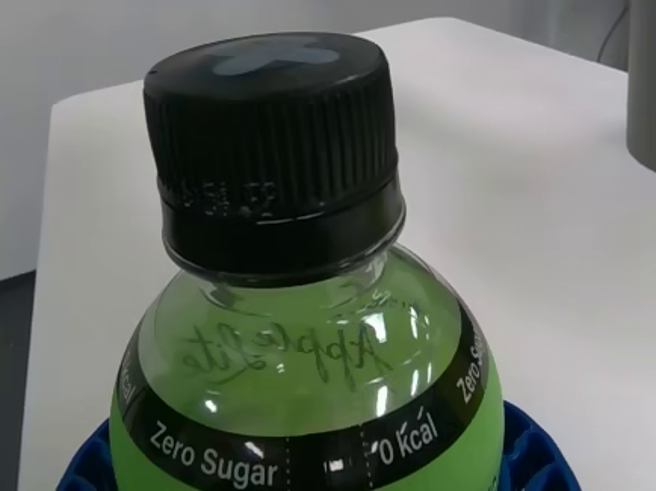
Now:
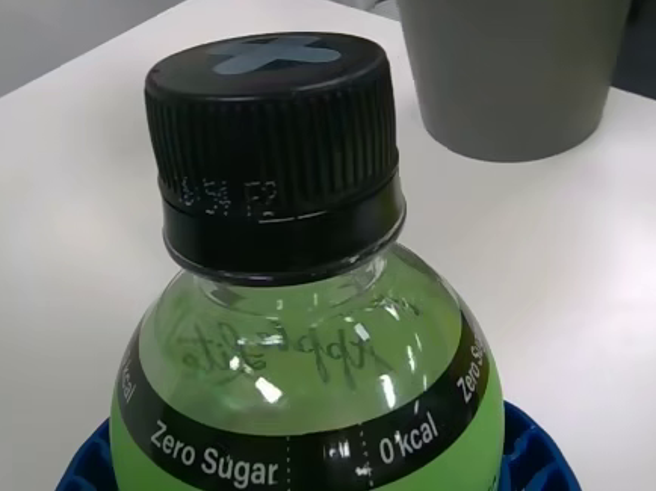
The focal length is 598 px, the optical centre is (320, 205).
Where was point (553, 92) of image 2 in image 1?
out of view
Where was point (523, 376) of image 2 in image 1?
out of view
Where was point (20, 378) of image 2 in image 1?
[148, 261]
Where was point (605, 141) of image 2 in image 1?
out of view
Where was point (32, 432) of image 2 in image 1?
[144, 305]
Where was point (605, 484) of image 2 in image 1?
out of view
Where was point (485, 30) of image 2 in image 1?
out of view
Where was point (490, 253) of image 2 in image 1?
out of view
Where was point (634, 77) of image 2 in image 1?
out of view
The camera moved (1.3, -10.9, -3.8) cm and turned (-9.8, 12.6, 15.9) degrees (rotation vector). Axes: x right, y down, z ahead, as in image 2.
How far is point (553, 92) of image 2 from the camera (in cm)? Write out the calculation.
Same point in image 1: out of view, so can't triangulate
Depth: about 43.2 cm
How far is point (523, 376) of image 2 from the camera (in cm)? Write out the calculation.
Same point in image 1: out of view, so can't triangulate
Depth: about 34.9 cm
